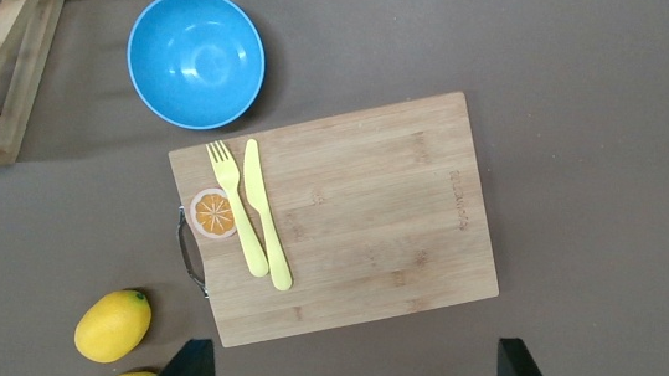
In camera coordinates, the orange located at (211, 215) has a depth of 53 centimetres.
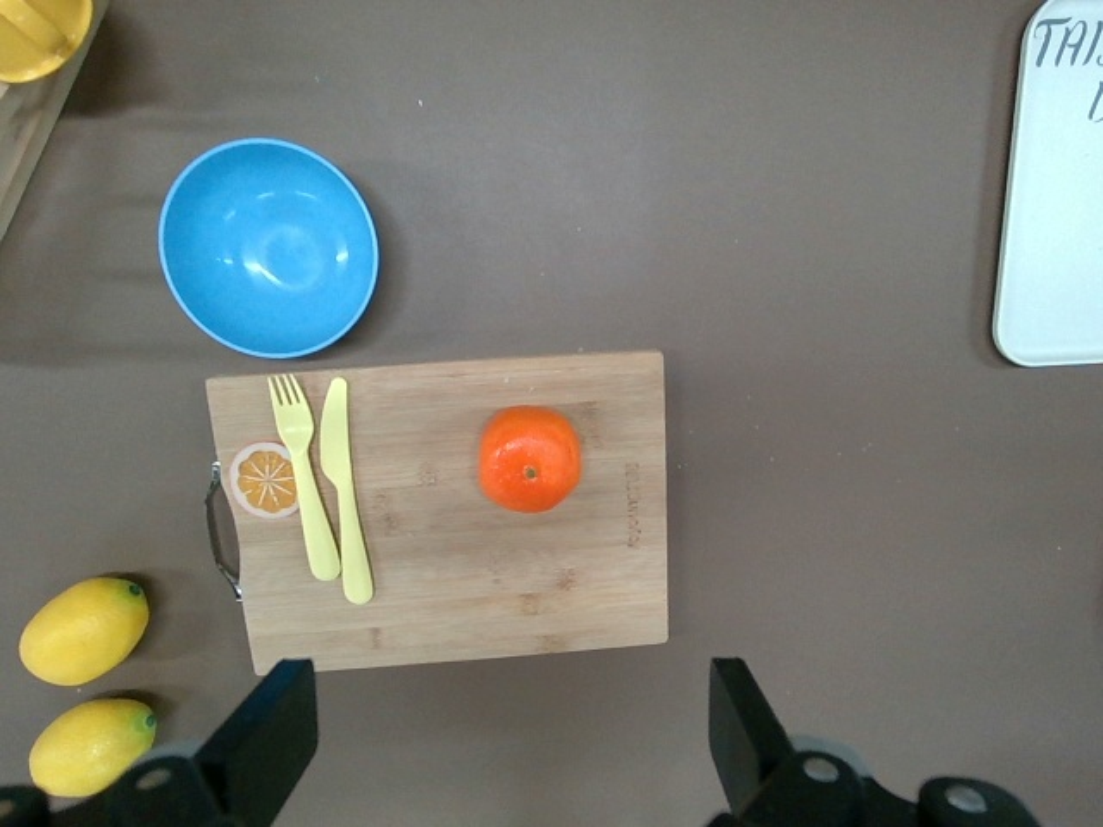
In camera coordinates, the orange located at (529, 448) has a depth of 44 centimetres.
